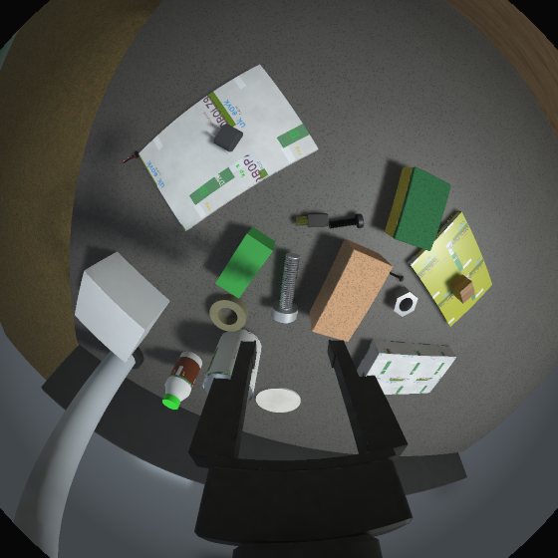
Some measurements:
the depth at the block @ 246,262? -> I'd estimate 10.7 in.
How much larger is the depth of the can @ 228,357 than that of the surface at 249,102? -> Close to 3.6 in.
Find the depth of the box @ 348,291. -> Roughly 10.6 in from the viewpoint.
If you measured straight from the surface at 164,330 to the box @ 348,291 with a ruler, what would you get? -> Roughly 13.2 in.
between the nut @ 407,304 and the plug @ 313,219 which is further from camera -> The nut sits farther back.
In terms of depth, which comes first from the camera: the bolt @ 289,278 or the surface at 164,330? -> It's the bolt @ 289,278.
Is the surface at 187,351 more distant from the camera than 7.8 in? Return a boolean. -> True
